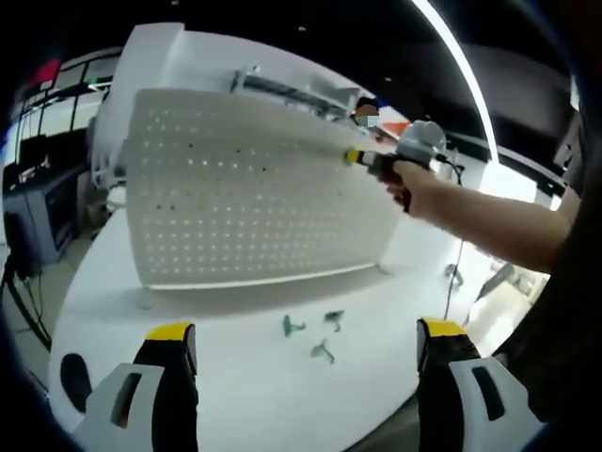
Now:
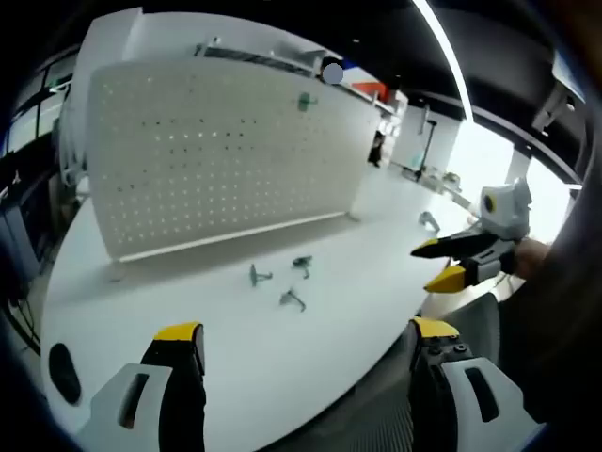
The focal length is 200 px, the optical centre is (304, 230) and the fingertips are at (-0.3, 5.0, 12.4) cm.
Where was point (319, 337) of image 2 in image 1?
[345, 389]
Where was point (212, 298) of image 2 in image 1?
[244, 342]
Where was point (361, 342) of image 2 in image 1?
[384, 393]
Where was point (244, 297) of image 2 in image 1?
[275, 345]
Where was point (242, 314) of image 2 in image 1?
[273, 362]
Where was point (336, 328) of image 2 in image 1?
[362, 381]
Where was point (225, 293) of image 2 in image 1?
[257, 339]
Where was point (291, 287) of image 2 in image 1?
[323, 341]
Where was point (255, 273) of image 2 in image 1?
[289, 323]
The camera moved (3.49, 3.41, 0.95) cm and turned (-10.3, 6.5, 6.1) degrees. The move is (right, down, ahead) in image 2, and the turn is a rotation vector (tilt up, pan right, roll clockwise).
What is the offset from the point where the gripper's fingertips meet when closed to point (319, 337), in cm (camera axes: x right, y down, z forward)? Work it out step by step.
In image 1: (345, 389)
Lens distortion: too large to triangulate
Depth by eye ~ 27.3 cm
Right of the camera ~ 2.3 cm
Down from the camera ~ 16.3 cm
Offset = (right, down, depth) - fingertips = (2.3, 16.3, 27.3) - (-0.3, 5.0, 12.4) = (2.6, 11.3, 14.9) cm
Between the fingers? no
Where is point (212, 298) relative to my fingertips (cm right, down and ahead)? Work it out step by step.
In image 1: (244, 342)
Lens distortion: too large to triangulate
Depth by eye ~ 29.1 cm
Right of the camera ~ -15.1 cm
Down from the camera ~ 11.1 cm
Offset = (right, down, depth) - fingertips = (-15.1, 11.1, 29.1) - (-0.3, 5.0, 12.4) = (-14.8, 6.1, 16.7) cm
Between the fingers? no
